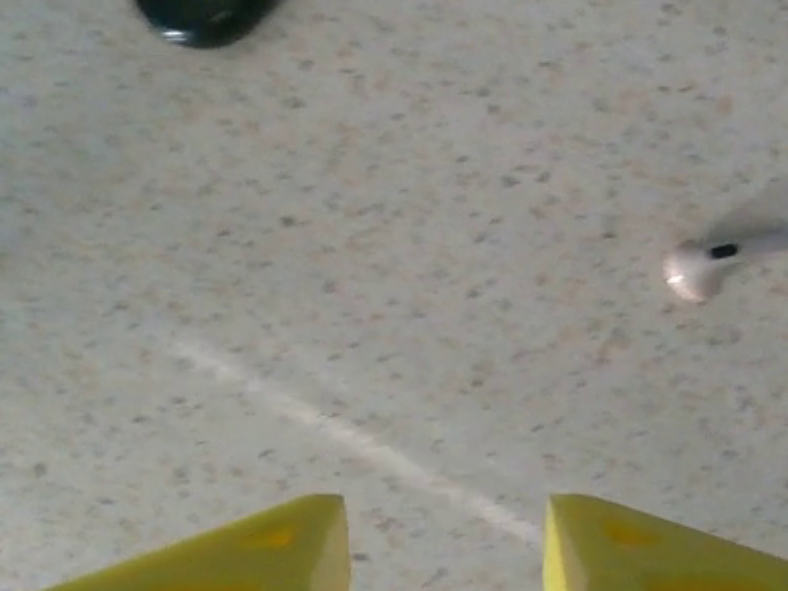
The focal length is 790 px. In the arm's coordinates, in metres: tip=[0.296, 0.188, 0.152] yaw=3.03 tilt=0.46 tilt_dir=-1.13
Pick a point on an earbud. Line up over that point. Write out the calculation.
Earbud: at (696, 269)
Spot straight below the gripper: (565, 322)
Offset right in the picture ≈ 0.036 m
Offset up in the picture ≈ 0.016 m
Picture right, in the arm's axes = (cos(yaw), sin(yaw)) = (cos(3.03), sin(3.03)) = (-0.994, 0.111)
Picture up, in the arm's axes = (-sin(yaw), cos(yaw)) = (-0.111, -0.994)
Move = offset right × picture right + offset up × picture up = 0.036 × (-0.994, 0.111) + 0.016 × (-0.111, -0.994) = (-0.038, -0.012) m
New position = tip + move = (0.296, 0.188) + (-0.038, -0.012) = (0.258, 0.176) m
Distance to move = √((-0.038)² + (-0.012)²) = 0.040 m
Lined up already (within 0.02 m)? 0.040 ≥ 0.02, so no
